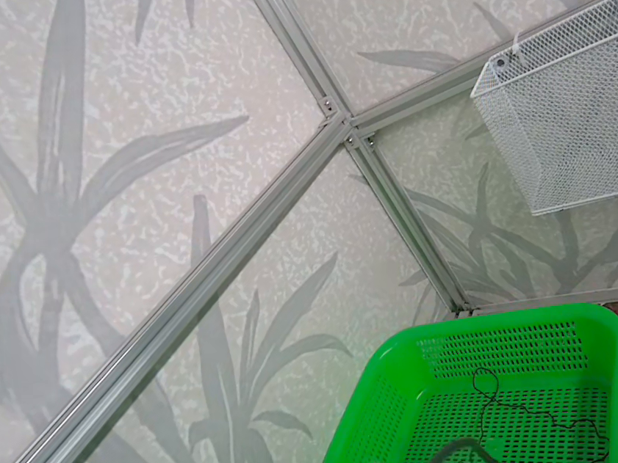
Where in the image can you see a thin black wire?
[483,420]

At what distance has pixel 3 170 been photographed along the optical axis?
50.4 cm

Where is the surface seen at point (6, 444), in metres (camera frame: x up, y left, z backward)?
(-0.168, 0.248, -0.468)

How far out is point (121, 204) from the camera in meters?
0.57

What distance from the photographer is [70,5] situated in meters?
0.57

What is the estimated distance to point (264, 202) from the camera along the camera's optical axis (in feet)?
2.12

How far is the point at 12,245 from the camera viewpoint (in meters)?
0.50

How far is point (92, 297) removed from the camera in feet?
1.74

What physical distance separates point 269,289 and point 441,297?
0.39 metres

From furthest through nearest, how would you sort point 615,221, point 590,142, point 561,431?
point 615,221
point 561,431
point 590,142

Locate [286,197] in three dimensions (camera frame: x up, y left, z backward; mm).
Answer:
(43, 24, -669)

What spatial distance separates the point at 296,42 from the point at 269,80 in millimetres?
72

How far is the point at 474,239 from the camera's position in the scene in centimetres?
82.2

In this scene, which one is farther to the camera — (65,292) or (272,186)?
(272,186)

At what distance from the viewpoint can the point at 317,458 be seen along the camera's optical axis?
668mm

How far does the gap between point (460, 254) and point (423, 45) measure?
1.171 feet

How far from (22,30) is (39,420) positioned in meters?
0.34

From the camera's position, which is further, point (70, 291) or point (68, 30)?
point (68, 30)
